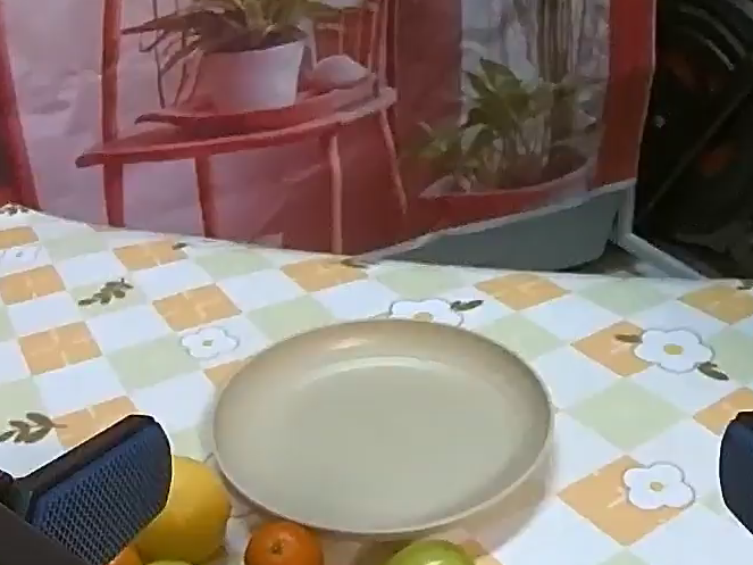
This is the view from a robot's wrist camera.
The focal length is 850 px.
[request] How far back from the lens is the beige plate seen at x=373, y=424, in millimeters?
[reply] 503 millimeters
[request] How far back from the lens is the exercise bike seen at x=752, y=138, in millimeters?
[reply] 1419 millimeters
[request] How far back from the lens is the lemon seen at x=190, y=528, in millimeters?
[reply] 376 millimeters
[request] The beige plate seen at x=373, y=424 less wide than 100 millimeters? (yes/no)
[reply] no
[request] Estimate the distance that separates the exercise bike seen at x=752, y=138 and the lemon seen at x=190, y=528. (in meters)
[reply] 1.269 meters
